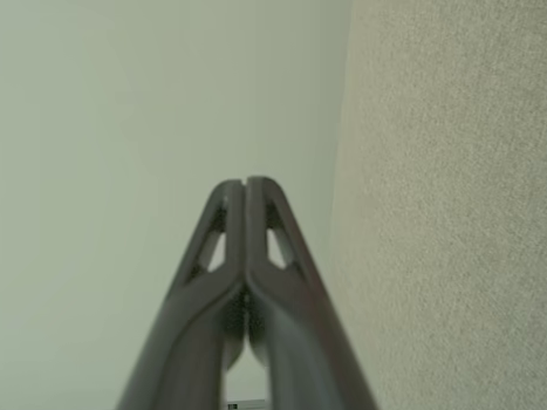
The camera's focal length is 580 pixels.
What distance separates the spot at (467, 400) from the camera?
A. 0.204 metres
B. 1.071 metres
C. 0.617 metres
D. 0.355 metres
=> D.
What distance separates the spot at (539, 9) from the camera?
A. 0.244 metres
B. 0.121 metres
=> A.
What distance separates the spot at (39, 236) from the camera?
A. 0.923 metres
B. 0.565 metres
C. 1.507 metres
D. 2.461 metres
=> A.
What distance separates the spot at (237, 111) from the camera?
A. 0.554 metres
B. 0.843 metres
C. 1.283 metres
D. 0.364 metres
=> B.
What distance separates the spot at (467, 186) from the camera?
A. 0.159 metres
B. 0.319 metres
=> B.
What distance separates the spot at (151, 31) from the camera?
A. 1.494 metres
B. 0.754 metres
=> B.
